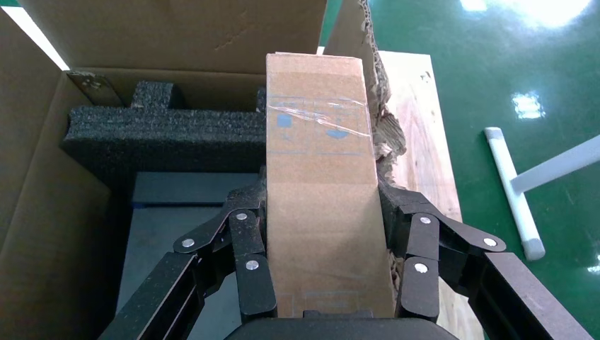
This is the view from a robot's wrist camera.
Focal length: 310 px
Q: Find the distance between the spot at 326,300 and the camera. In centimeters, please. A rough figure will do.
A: Roughly 13 cm from the viewpoint.
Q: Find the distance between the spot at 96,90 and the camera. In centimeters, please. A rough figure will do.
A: Roughly 38 cm from the viewpoint.
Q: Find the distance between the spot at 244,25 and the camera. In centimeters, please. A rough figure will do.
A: Roughly 32 cm from the viewpoint.
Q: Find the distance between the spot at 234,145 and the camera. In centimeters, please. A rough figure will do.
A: Roughly 35 cm from the viewpoint.
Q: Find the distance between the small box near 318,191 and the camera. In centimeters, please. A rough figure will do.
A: Roughly 14 cm from the viewpoint.
